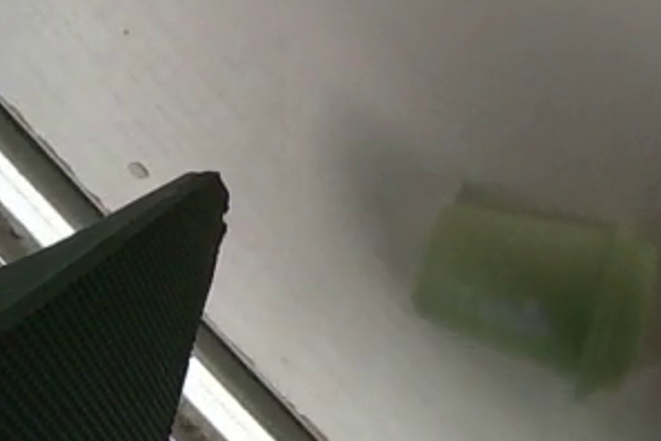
End to end, the green cup spans about 0.05 meters.
The width of the green cup is 0.03 meters.
The green cup sits 0.19 meters from the camera.
